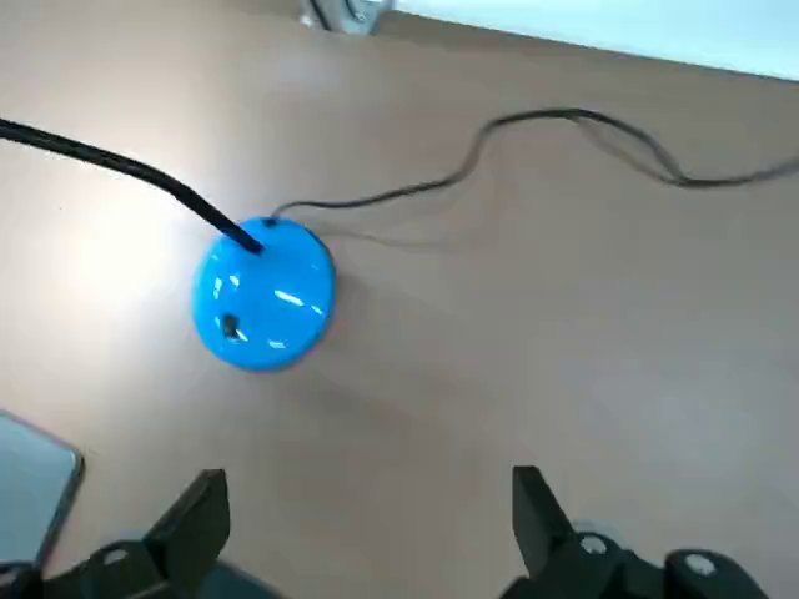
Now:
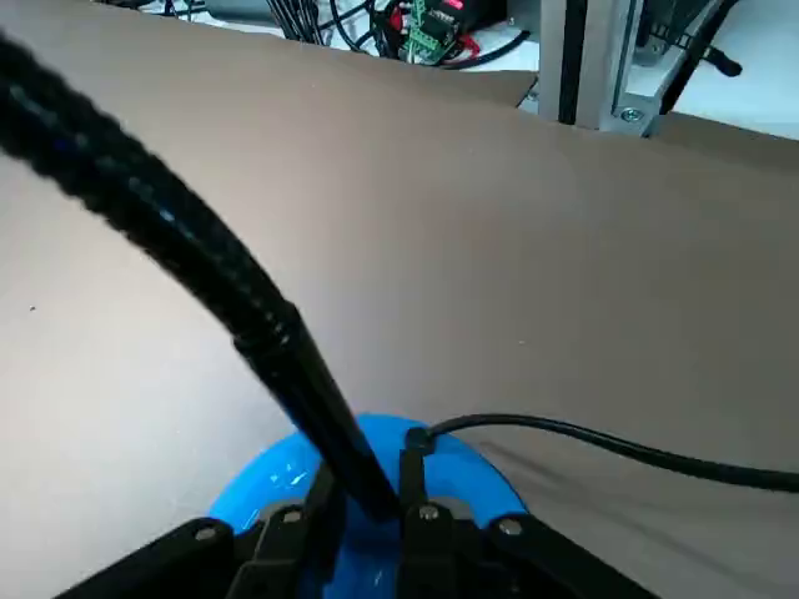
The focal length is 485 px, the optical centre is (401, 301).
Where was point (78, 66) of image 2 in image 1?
out of view
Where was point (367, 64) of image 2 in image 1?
out of view
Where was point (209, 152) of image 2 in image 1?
[126, 83]
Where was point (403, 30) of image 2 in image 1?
out of view
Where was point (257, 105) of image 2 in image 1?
[145, 37]
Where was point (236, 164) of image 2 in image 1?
[148, 90]
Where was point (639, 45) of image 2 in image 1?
out of view
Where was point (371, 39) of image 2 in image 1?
out of view
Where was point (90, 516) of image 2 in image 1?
[146, 296]
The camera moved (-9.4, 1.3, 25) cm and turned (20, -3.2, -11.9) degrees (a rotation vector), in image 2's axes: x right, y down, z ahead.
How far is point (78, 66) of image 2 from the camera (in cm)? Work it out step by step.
In image 1: out of view, so can't triangulate
Depth: about 50.0 cm
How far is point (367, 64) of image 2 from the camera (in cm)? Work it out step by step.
In image 1: out of view, so can't triangulate
Depth: about 38.2 cm
